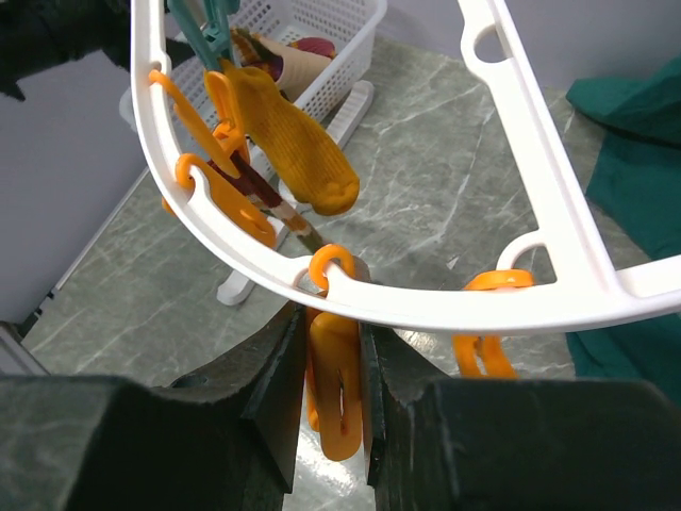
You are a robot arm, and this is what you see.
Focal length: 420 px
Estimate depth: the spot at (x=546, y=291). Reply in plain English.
The estimated depth of the spot at (x=546, y=291) from the camera is 9.5cm.
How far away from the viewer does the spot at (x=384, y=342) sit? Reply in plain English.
The distance between the lens and the spot at (x=384, y=342) is 9.8cm.
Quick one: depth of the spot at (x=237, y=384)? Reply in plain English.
The z-distance from the camera to the spot at (x=237, y=384) is 7.1cm.
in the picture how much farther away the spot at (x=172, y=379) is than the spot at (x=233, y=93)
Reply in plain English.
The depth offset of the spot at (x=172, y=379) relative to the spot at (x=233, y=93) is 35.1cm.
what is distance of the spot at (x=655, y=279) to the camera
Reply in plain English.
The distance between the lens and the spot at (x=655, y=279) is 8.9cm.
